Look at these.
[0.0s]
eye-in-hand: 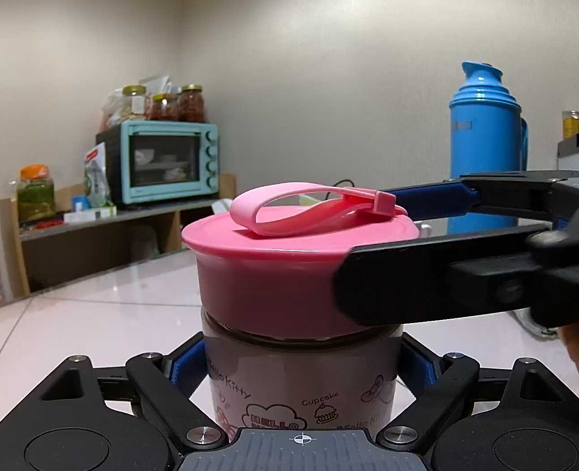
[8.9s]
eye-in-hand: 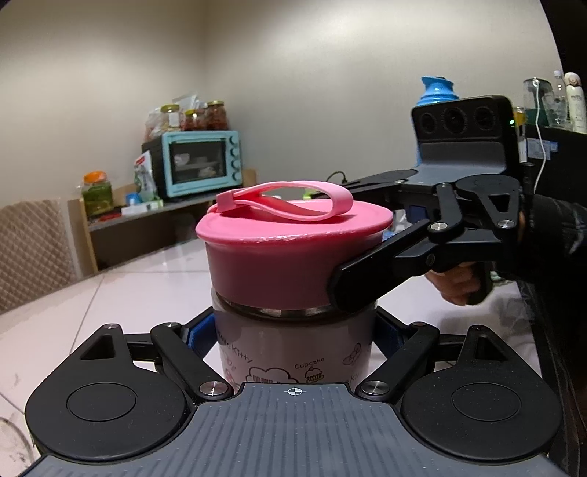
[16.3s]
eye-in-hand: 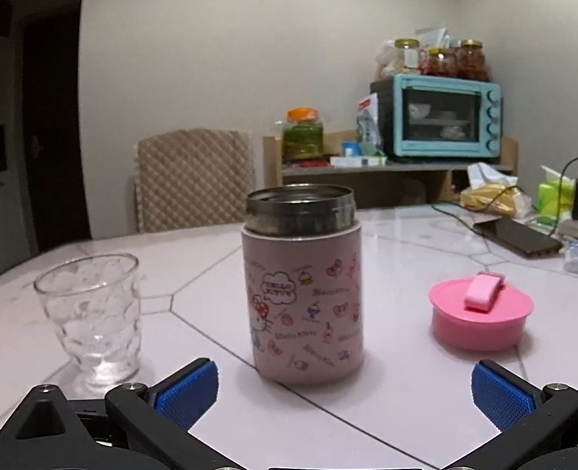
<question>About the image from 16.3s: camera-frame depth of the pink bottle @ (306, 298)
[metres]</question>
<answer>about 0.25m</answer>
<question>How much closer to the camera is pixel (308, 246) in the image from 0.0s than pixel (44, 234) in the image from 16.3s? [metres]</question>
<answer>2.72m</answer>
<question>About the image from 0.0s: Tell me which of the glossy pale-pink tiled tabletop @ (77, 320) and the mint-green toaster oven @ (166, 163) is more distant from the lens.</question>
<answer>the mint-green toaster oven</answer>
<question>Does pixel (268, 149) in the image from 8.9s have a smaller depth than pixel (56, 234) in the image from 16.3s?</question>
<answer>yes</answer>
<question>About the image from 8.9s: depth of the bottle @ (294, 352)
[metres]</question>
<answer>about 0.10m</answer>
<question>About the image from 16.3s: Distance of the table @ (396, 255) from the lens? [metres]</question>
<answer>about 0.53m</answer>
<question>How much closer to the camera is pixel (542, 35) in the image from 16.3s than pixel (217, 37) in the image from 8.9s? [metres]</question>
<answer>0.22m</answer>
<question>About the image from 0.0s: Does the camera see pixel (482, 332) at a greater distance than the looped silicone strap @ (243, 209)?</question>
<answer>yes</answer>
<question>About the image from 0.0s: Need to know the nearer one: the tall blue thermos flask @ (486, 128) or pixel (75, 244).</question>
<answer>the tall blue thermos flask @ (486, 128)</answer>
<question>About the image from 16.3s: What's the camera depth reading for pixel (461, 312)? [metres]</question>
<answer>about 0.29m</answer>
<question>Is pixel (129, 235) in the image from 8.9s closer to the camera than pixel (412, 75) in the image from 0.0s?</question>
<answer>no</answer>
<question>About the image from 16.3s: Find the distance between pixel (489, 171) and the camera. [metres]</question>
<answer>about 0.79m</answer>
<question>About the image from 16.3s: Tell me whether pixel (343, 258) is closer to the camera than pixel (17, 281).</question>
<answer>yes</answer>
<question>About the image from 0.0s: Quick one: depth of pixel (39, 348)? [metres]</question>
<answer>about 0.27m</answer>
